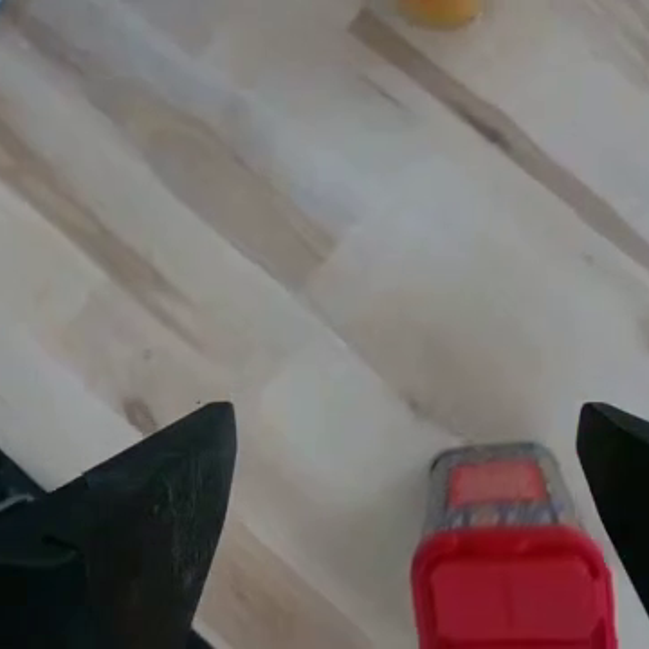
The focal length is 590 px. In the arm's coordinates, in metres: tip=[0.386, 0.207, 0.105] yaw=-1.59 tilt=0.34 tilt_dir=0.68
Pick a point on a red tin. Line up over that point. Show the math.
Red tin: at (507, 568)
Spot straight below the gripper: (452, 348)
Error right in the image ~ 0.019 m
Error up in the image ~ -0.043 m
Image right, in the arm's axes = (cos(yaw), sin(yaw)) = (cos(-1.59), sin(-1.59)) = (-0.019, -1.000)
Image up, in the arm's axes = (-sin(yaw), cos(yaw)) = (1.000, -0.019)
Move = error right * image right + error up * image up = 0.019 * (-0.019, -1.000) + (-0.043) * (1.000, -0.019) = (-0.043, -0.018) m
Goal = tip + move = (0.386, 0.207) + (-0.043, -0.018) = (0.343, 0.189) m
Distance to move = sqrt((-0.043)**2 + (-0.018)**2) = 0.047 m
Lined up before moving (within 0.02 m)? 0.047 >= 0.02, so no
